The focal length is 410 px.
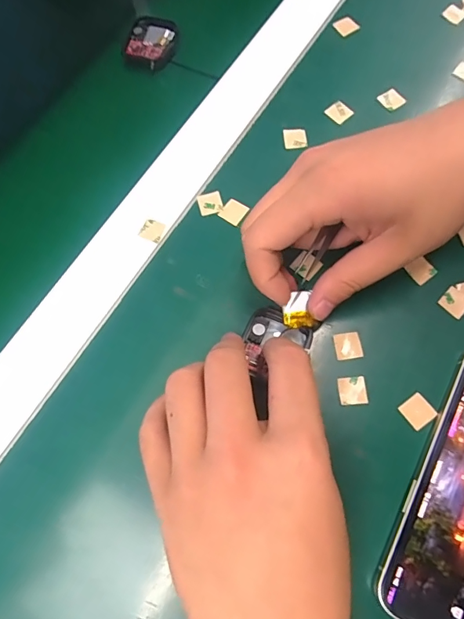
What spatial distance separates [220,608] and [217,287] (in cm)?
16.1

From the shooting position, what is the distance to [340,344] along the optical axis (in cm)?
24.0

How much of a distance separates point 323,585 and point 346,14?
384 mm

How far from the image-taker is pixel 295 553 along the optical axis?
0.15 meters

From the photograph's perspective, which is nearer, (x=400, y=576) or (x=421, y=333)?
(x=400, y=576)

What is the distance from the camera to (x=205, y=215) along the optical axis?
0.27m

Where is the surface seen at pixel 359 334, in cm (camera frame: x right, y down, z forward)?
(7.5, 1.4, 24.2)

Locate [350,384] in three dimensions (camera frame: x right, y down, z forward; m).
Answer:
(0.067, 0.042, 0.233)

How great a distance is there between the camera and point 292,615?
15.1cm

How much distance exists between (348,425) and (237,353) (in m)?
0.09

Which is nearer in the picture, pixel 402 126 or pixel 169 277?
pixel 402 126

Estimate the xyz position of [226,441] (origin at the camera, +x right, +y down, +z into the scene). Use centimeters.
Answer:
(-0.2, 5.0, 15.7)

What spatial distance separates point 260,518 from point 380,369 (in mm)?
121

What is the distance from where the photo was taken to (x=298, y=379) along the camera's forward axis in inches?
6.86

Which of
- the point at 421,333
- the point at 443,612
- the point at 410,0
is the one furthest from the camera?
the point at 410,0

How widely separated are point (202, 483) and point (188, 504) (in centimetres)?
1.1

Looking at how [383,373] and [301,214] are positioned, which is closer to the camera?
[301,214]

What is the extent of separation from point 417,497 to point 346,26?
13.06 inches

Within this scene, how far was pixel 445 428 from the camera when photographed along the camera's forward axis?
0.716 ft

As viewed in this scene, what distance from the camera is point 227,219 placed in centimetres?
26.9

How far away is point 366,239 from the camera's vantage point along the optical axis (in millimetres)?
216

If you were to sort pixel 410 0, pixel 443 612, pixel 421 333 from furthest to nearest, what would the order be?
pixel 410 0
pixel 421 333
pixel 443 612

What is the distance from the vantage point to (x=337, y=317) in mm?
246
